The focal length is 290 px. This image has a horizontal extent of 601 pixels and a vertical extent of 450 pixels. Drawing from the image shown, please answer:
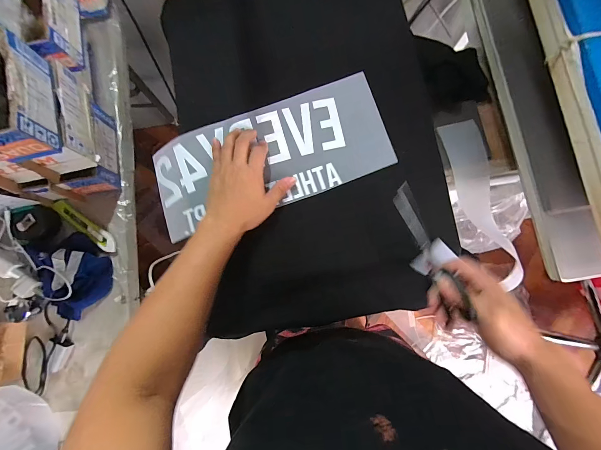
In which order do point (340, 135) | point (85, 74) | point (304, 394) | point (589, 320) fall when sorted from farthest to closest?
1. point (589, 320)
2. point (85, 74)
3. point (340, 135)
4. point (304, 394)

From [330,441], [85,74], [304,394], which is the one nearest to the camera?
[330,441]

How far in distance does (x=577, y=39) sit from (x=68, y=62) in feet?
2.540

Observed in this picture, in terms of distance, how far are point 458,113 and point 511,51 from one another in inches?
4.61

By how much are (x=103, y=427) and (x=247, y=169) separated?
30.9cm

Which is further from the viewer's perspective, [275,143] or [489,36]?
[489,36]

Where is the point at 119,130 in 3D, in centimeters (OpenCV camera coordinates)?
(-38.7, -20.4, 61.5)

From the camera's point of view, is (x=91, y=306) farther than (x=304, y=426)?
Yes

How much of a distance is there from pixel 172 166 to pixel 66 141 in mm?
159

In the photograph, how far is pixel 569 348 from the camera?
121.7 centimetres

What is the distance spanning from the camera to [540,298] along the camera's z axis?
53.28 inches

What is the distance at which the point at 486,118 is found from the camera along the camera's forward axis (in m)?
0.561

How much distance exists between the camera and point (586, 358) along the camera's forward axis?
1.204 m

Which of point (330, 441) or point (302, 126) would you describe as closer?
point (330, 441)

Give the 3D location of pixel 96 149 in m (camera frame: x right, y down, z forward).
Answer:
(-0.367, -0.137, 0.516)

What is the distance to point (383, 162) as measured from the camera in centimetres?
44.7

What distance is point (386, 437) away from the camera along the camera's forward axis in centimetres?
22.5

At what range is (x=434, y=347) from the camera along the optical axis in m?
1.276

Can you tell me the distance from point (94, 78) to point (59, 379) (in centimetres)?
61.7

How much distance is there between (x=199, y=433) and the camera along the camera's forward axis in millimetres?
601

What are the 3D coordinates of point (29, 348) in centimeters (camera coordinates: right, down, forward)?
(-51.3, 23.3, 54.3)

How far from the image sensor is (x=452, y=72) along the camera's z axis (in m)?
0.566

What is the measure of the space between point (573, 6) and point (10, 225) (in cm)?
94.2
